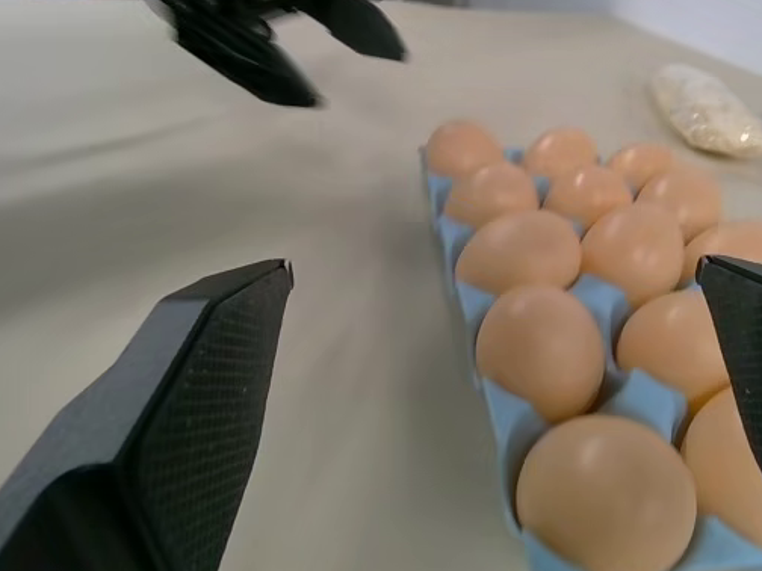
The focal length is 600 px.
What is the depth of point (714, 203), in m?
0.29
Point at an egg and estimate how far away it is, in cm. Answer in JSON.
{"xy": [605, 491], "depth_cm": 15.2}
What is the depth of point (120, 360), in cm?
6.6
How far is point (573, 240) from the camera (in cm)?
23.4
